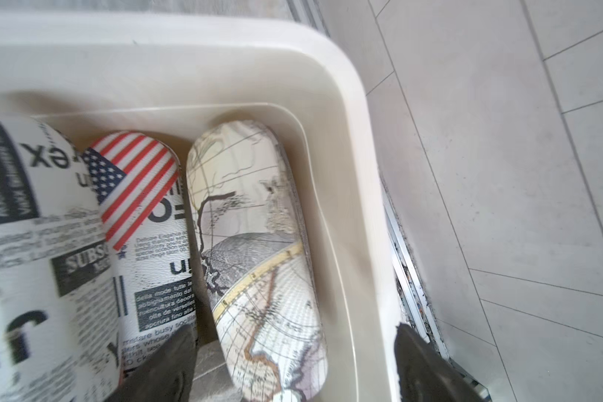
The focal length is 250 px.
which way from the map-print case at column 254, row 227 is the gripper in the image, left or right? Format: JSON -> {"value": "right"}
Which vertical direction in the frame gets the map-print case at column 254, row 227 over to the cream tub at column 331, row 58? Format: JSON -> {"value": "up"}
Seen in this image, does the cream tub at column 331, row 58 lie right or left of the gripper? Format: JSON -> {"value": "right"}
